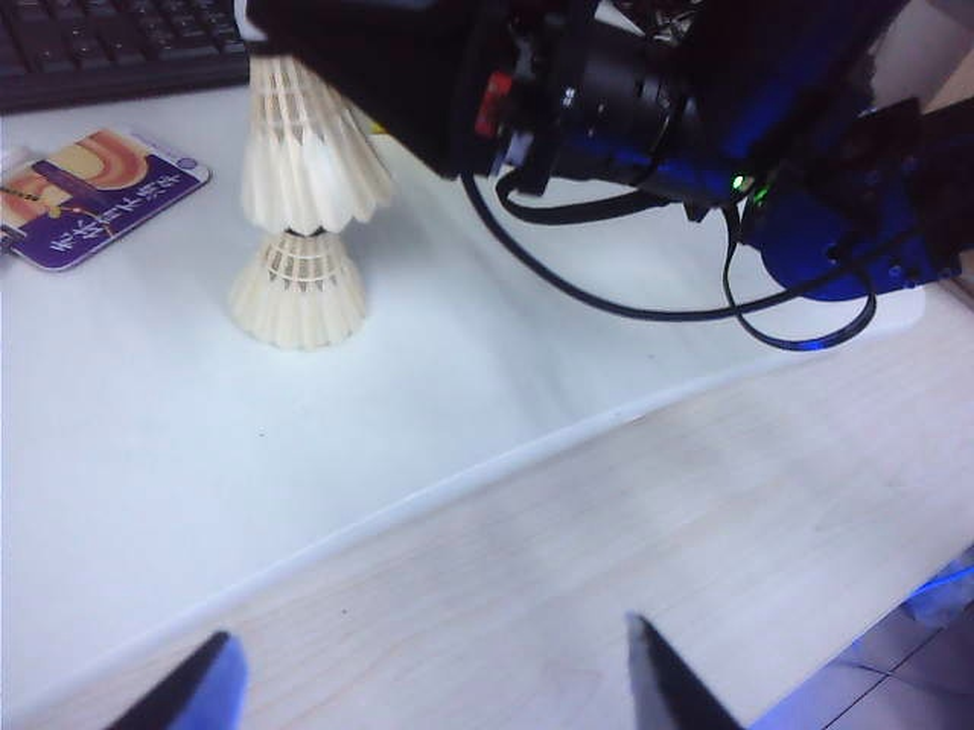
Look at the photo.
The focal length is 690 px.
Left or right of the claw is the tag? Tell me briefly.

Hmm, left.

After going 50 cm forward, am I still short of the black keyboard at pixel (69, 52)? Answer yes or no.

No.

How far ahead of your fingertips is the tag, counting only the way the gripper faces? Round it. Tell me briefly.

Roughly 29 cm ahead of the tips.

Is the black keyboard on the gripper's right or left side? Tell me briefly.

From what I can see, left.

